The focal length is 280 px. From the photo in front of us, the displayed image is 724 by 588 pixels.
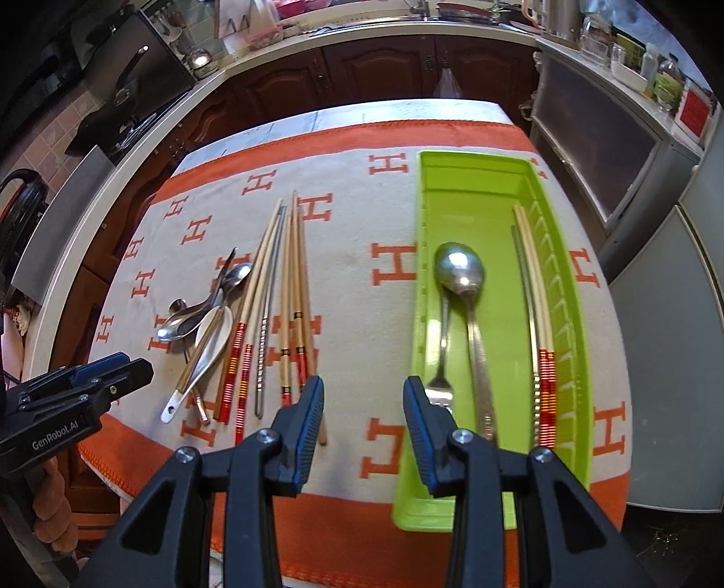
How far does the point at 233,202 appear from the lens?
324 mm

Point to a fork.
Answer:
[441, 362]

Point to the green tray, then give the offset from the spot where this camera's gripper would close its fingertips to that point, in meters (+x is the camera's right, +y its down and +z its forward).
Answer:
(504, 332), offset (0.107, -0.021, 0.063)

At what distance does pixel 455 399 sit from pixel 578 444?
0.095 m

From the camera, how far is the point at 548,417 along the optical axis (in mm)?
154

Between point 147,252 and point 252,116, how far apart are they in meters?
0.809

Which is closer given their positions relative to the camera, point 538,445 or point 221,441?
point 538,445

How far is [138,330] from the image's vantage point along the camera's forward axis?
0.874 feet

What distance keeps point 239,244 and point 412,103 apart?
379 mm

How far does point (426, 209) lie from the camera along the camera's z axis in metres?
0.254

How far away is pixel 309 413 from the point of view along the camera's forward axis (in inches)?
3.77

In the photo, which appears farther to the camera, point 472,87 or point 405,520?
point 472,87

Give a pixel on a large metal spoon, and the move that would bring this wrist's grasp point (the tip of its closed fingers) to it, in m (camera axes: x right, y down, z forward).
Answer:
[462, 272], offset (0.076, -0.068, 0.075)

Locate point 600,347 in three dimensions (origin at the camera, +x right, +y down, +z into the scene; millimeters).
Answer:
(202, 30, 169)

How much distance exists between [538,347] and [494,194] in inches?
6.59

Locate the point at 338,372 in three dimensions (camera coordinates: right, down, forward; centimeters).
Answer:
(-1.8, 4.6, 20.5)

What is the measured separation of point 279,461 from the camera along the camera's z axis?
0.236 feet

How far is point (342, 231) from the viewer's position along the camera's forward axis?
0.263 metres

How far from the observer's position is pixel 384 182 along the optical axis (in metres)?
0.284

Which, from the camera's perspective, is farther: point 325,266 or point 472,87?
point 472,87
